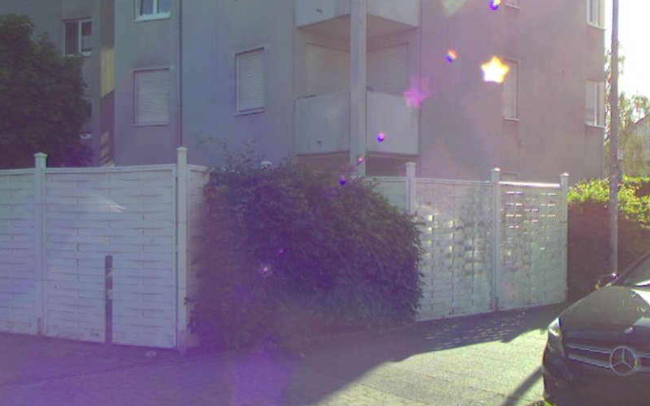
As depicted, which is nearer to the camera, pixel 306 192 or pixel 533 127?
pixel 306 192

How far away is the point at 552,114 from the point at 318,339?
1425 cm

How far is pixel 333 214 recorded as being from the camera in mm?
8991

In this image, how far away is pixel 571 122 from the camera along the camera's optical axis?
22.0 m

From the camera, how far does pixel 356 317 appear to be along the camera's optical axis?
9.32 m

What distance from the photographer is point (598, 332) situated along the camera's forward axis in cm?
574

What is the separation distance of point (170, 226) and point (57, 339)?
70.9 inches

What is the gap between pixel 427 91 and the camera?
17779mm

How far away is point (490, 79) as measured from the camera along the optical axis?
761 inches

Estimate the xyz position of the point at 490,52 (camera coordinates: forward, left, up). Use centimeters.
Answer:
(1931, -390, 344)

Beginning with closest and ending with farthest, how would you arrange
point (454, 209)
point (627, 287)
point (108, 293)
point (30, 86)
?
point (627, 287) < point (108, 293) < point (454, 209) < point (30, 86)

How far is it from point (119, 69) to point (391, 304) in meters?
14.4

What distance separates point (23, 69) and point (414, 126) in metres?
8.06

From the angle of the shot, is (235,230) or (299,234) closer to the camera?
(235,230)

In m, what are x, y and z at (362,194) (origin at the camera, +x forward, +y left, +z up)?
(9.37, -0.43, 0.10)

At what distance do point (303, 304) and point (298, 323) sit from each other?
504mm

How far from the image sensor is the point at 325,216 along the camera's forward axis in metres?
8.78

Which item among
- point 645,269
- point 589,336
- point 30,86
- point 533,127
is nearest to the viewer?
point 589,336

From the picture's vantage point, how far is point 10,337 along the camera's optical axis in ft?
28.4

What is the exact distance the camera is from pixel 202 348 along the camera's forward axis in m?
8.28

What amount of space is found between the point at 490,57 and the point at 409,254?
10.7 meters

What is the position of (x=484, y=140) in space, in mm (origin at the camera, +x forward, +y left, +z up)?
(19186, -3751, 1419)

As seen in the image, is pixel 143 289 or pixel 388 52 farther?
pixel 388 52
